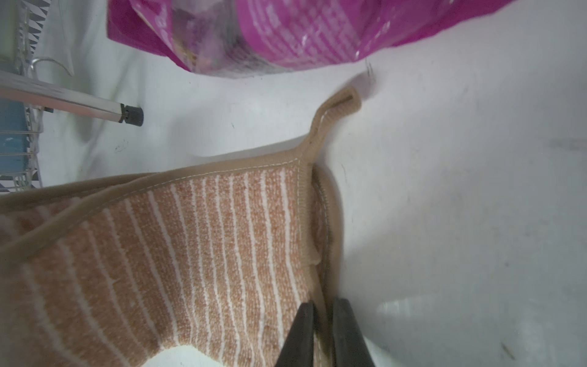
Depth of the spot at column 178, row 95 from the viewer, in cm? ~15 centimeters
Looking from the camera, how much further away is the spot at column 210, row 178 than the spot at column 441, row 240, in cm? ~4 centimeters
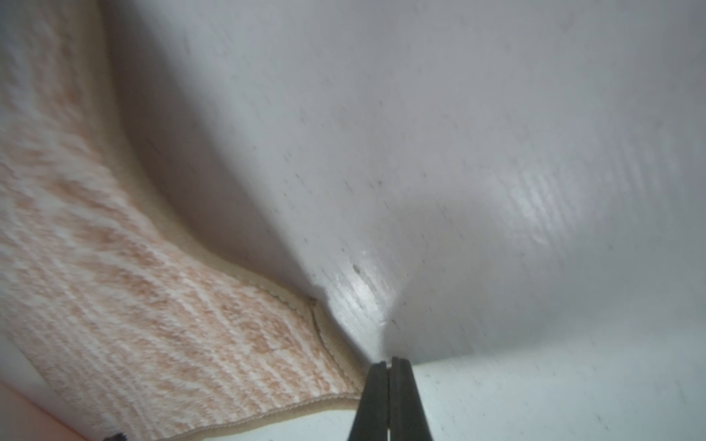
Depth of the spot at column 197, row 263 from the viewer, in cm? ~9 centimeters
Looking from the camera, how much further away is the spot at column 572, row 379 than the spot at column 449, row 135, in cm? ~2 centimeters
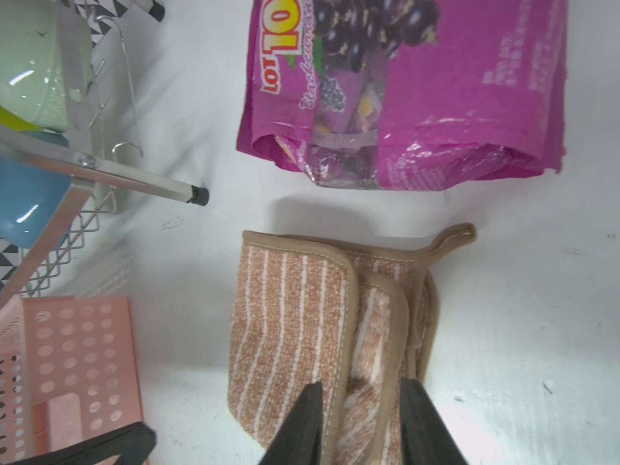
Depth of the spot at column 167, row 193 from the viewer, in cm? ~23 centimeters
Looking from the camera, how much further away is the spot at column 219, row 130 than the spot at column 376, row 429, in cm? ~11 centimeters
